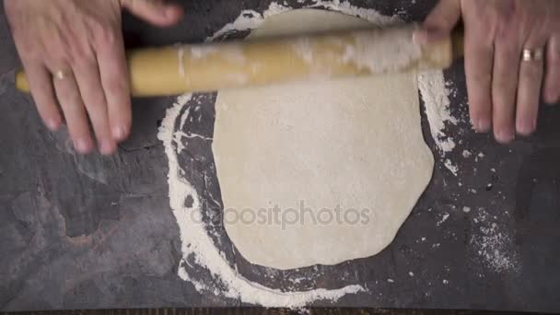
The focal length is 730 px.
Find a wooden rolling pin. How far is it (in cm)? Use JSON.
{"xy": [281, 59], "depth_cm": 66.4}
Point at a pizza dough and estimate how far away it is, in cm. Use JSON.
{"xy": [318, 160], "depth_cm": 71.7}
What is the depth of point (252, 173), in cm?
72.0
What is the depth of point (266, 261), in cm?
73.0
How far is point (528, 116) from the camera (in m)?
0.666
